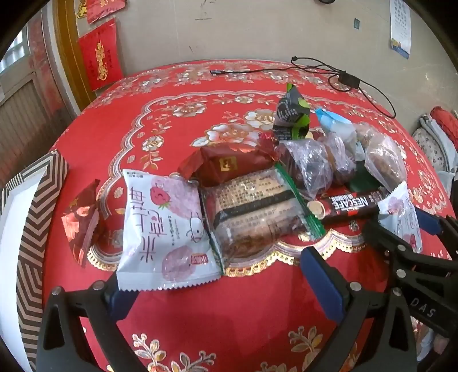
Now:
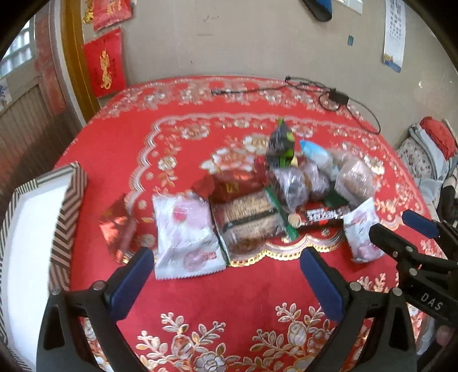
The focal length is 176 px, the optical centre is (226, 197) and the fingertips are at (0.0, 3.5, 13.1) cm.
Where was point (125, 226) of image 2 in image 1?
[88, 218]
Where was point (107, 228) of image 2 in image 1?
[68, 221]
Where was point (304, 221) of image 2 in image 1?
[328, 210]
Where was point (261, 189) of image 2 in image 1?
[269, 166]
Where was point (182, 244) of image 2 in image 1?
[160, 238]
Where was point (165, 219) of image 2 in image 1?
[136, 203]
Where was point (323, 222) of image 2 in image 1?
[352, 212]
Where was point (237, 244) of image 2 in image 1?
[233, 244]
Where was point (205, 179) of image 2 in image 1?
[192, 155]
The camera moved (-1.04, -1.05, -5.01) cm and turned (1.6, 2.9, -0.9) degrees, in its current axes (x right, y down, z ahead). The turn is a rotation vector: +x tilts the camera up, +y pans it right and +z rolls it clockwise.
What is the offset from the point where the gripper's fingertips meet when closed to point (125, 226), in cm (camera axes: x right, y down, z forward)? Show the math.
Match in image 1: (88, 218)
Lens distortion: too large to triangulate
Estimated depth: about 13.9 cm
Right of the camera: about -9.2 cm
Down from the camera: about 2.7 cm
From the fingertips = (right, down, depth) - fingertips = (-9.2, 2.7, 13.9) - (0.0, 3.5, 13.1) = (-9.2, -0.8, 0.8) cm
Would closing now pinch that exact spot? no
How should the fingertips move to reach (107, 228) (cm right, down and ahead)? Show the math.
Match in image 1: (68, 221)
Lens distortion: too large to triangulate
Estimated depth: about 13.2 cm
Right of the camera: about -10.8 cm
Down from the camera: about 2.9 cm
From the fingertips = (right, down, depth) - fingertips = (-10.8, 2.9, 13.2) - (0.0, 3.5, 13.1) = (-10.8, -0.6, 0.1) cm
Would closing now pinch that exact spot? no
